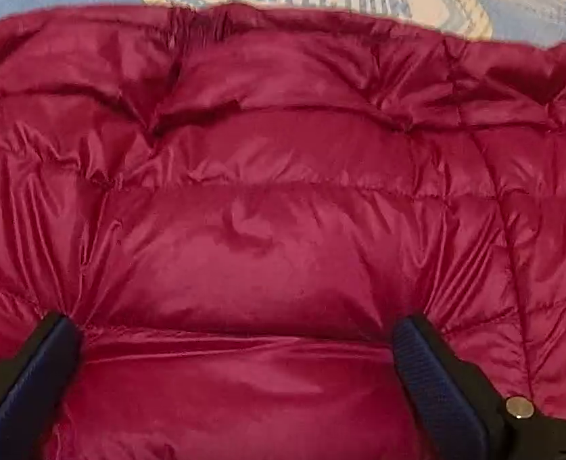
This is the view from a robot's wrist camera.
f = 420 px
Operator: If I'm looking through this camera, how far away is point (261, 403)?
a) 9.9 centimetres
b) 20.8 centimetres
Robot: a
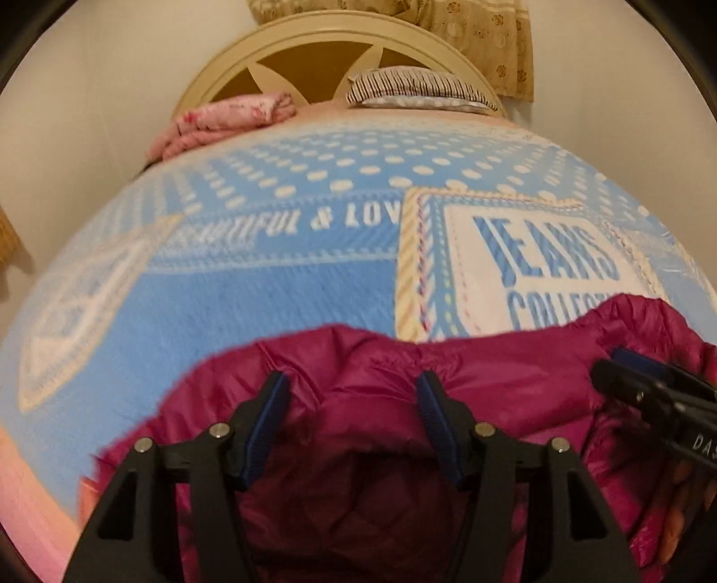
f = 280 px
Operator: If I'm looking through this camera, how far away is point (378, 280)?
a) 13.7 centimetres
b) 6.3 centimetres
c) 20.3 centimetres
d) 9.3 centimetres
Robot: c
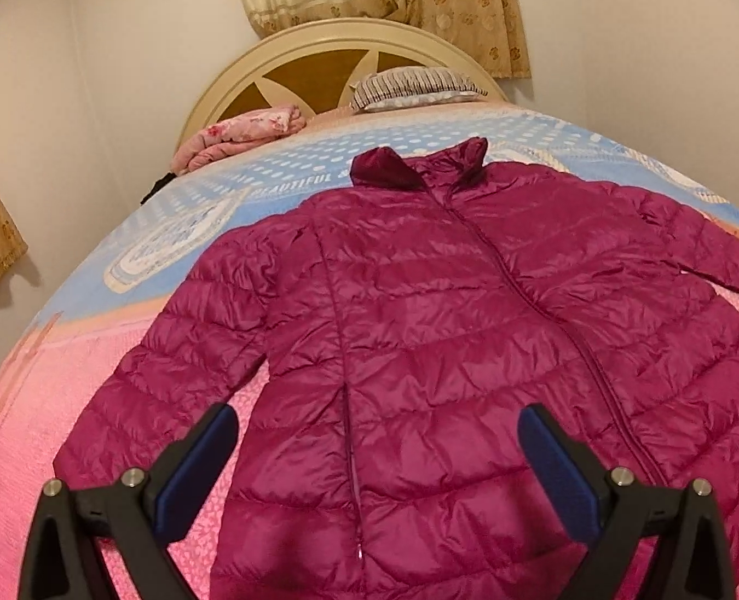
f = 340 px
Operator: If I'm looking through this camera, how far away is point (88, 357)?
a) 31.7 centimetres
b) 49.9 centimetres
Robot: a
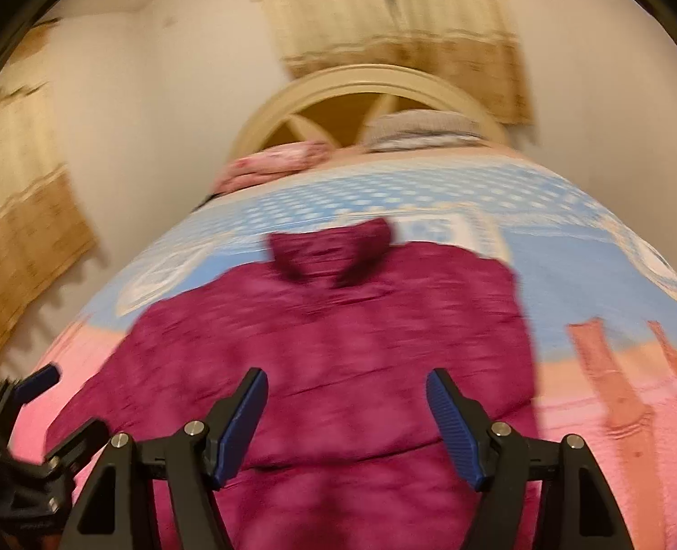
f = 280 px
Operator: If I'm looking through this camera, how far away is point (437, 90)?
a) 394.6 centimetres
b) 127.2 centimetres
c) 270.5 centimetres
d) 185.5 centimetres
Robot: b
